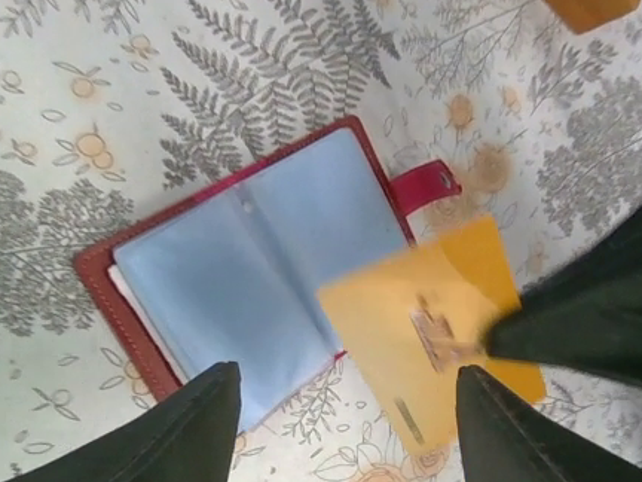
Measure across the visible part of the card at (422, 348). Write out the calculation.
Real span ≈ 5.1 cm
Endpoints: (363, 374), (515, 309)
Span in the image = √((515 - 363)² + (374 - 309)²) = 165 px
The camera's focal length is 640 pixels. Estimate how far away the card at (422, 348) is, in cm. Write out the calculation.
Distance = focal length × real span / span in the image = 640 × 5.1 / 165 = 19.8 cm
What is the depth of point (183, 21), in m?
0.292
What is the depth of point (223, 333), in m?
0.284
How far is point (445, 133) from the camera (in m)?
0.374
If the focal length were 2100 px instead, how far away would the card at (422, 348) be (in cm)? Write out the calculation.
Distance = focal length × real span / span in the image = 2100 × 5.1 / 165 = 64.9 cm
